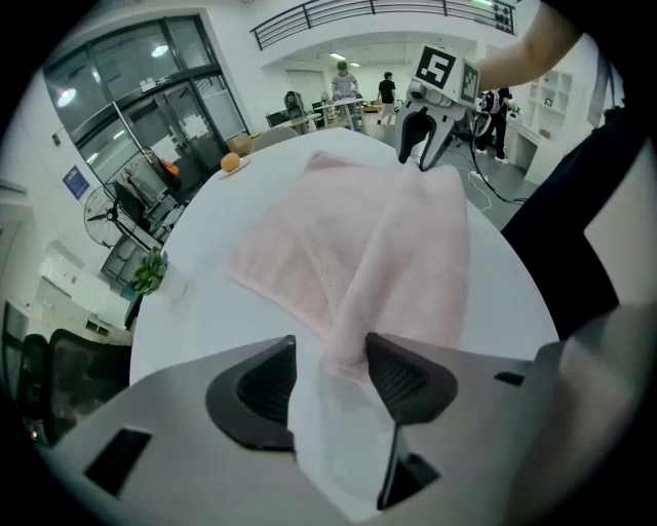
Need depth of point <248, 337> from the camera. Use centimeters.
About 14.4 centimeters
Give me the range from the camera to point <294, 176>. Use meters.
About 0.324 meters
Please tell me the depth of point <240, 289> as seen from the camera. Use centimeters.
About 18.0 centimeters
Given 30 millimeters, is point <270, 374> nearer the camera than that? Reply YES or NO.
NO
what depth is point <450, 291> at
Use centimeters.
About 13.3 centimeters
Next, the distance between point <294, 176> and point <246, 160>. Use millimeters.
About 370 millimeters
